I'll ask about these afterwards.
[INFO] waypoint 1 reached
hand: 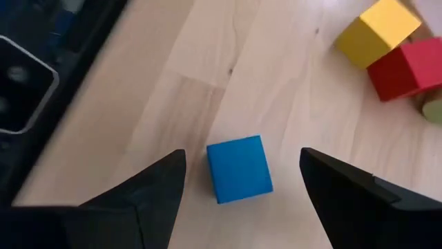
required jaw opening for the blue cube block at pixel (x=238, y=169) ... 1.1 inches
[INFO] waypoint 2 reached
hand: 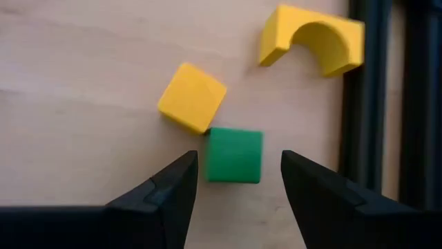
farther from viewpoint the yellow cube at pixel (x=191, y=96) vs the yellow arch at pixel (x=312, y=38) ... the yellow arch
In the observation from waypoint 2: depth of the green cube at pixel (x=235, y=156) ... 5.1 inches
